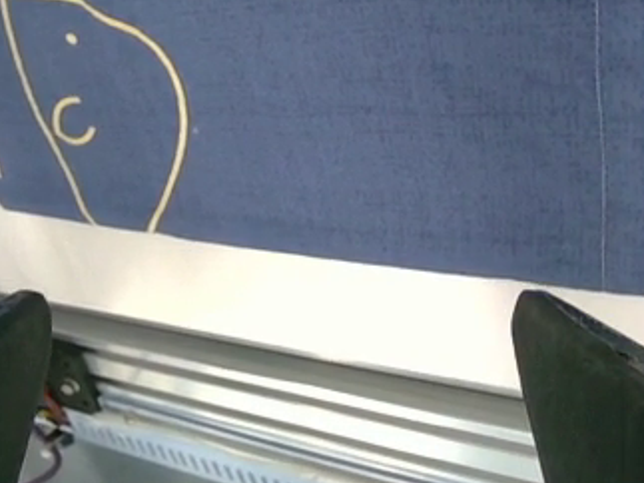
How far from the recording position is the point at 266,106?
0.364 m

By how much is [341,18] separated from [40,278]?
13.50 inches

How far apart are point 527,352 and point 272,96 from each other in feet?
0.784

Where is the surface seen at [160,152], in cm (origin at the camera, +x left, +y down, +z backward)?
(8.7, -4.8, -41.5)

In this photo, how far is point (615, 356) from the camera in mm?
109

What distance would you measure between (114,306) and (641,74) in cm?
37.8

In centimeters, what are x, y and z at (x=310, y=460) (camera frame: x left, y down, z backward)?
(0.8, 14.5, -53.2)

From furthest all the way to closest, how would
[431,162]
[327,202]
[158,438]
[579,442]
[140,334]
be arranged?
1. [158,438]
2. [140,334]
3. [327,202]
4. [431,162]
5. [579,442]

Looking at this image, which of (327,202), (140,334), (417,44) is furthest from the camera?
(140,334)

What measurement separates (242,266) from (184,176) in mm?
63

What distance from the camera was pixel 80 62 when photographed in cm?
40.2

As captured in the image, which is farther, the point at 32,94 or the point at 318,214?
the point at 32,94

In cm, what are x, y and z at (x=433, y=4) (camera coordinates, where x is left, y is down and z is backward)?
(-4.3, -9.0, -29.5)

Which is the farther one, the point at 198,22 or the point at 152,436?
the point at 152,436

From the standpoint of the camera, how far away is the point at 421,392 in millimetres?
441

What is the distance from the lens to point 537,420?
0.459 feet

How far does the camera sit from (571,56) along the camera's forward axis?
0.930 feet

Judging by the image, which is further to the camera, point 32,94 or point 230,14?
point 32,94

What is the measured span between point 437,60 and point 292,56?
0.220 ft

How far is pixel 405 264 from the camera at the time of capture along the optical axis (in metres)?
0.381

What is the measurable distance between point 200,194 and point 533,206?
17.8cm

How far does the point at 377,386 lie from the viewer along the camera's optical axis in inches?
17.93

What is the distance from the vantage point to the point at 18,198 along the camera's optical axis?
501mm
